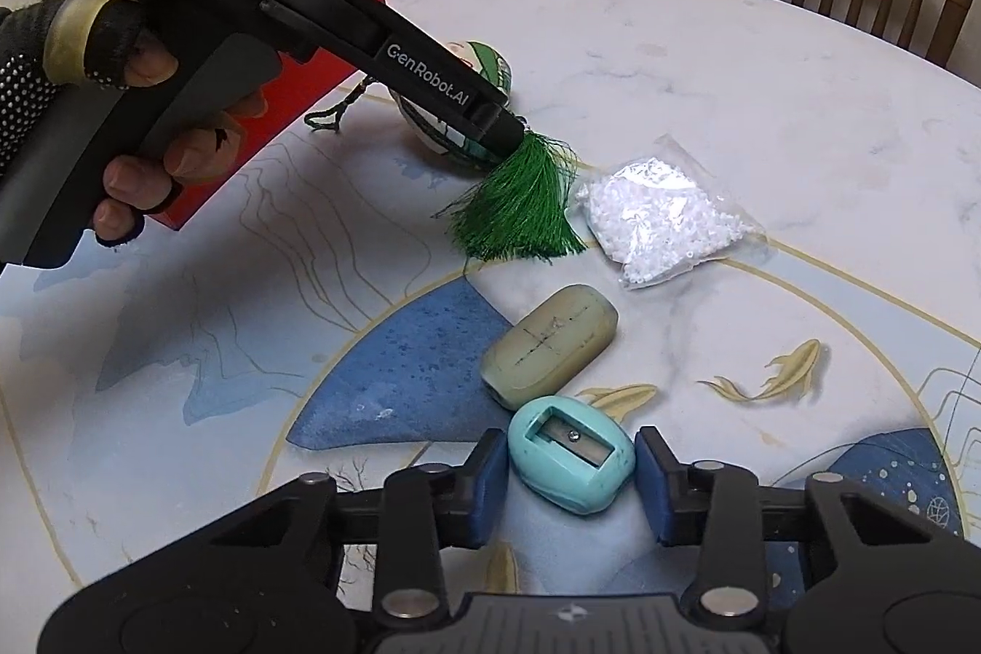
**Not the length, the width: how wide is the turquoise sharpener? [centimetres] Reply in plain English.**
3.7 cm wide.

**Need to know the nearer one: the green tassel at [517, 213] or the turquoise sharpener. Reply in plain English.**
It's the turquoise sharpener.

